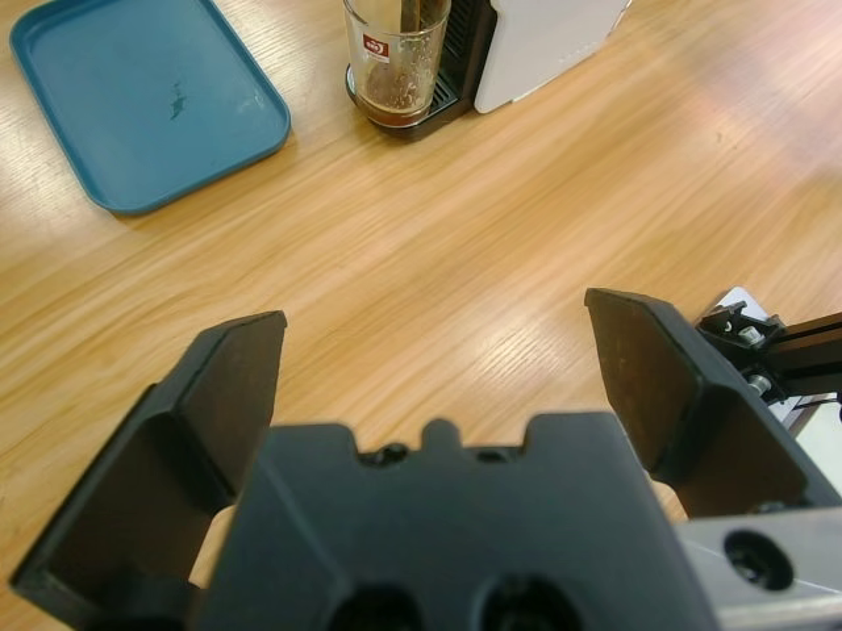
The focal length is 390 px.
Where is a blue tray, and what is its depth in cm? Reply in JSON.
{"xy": [159, 104], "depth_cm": 32.7}
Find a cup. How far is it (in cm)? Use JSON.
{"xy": [396, 36], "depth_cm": 24.8}
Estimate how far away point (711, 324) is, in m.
0.330
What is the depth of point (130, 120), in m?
0.321
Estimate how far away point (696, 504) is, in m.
0.081
